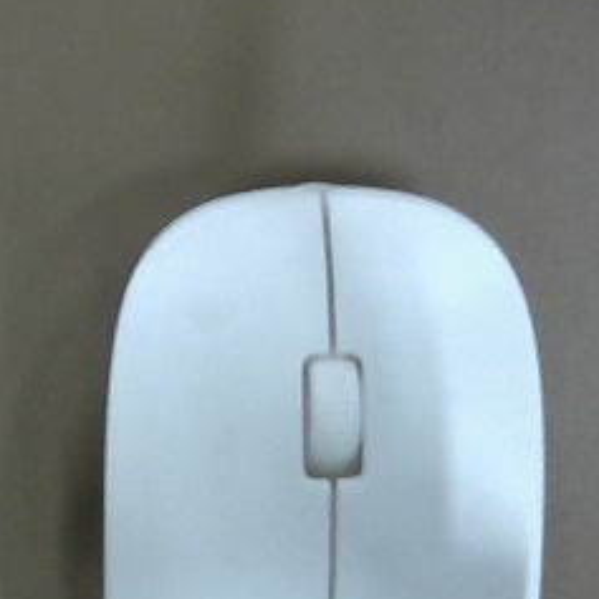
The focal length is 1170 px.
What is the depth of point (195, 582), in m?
0.153
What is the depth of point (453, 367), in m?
0.151
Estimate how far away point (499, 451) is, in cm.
15.3
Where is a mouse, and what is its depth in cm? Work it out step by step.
Location: (324, 481)
Edges: (104, 532), (542, 532)
Size in the image = 542 - 104 = 438 px
Real size ~ 5.8 cm
Distance from the camera = focal length * real size / size in the image = 1170 * 5.8 / 438 = 15.5 cm
